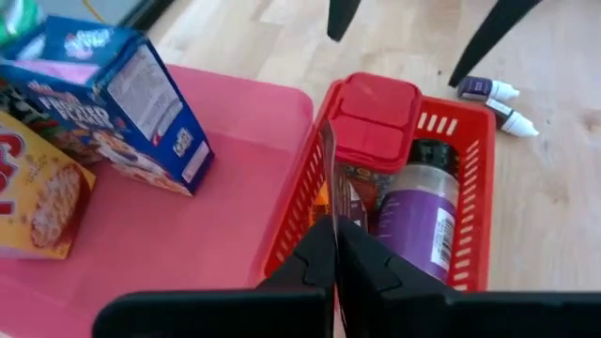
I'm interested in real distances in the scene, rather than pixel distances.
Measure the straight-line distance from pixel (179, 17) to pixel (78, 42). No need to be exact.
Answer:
0.24 m.
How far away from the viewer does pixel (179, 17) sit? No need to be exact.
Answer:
0.37 m.
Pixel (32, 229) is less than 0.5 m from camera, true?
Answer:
Yes.
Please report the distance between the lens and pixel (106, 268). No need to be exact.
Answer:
0.22 m.
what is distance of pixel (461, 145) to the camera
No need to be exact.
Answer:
0.22 m.
